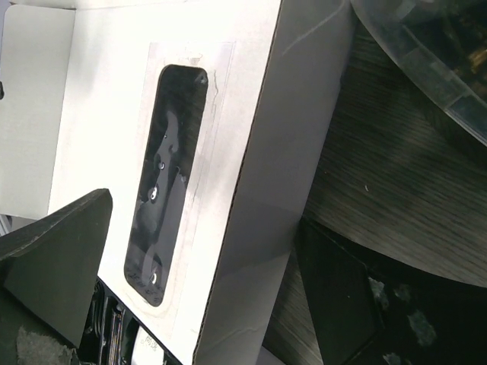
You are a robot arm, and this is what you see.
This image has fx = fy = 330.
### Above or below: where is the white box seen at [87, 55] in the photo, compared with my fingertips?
above

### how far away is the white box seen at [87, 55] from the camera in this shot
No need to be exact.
11 inches

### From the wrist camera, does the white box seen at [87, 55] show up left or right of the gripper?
left

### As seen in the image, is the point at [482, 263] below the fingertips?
yes

